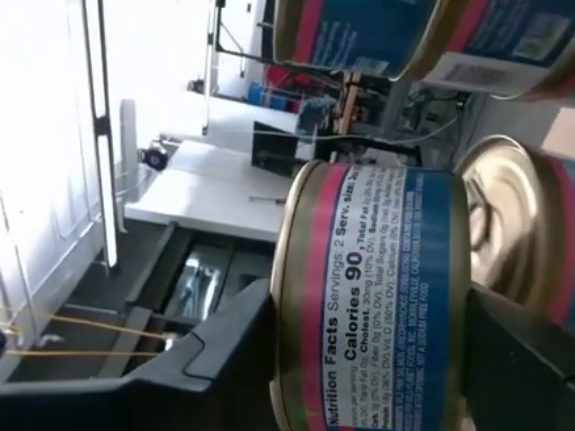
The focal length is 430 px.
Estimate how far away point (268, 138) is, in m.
3.261
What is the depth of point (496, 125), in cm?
250.7
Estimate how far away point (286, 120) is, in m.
4.712
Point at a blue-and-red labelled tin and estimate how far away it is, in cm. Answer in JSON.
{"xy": [362, 25], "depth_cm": 11.0}
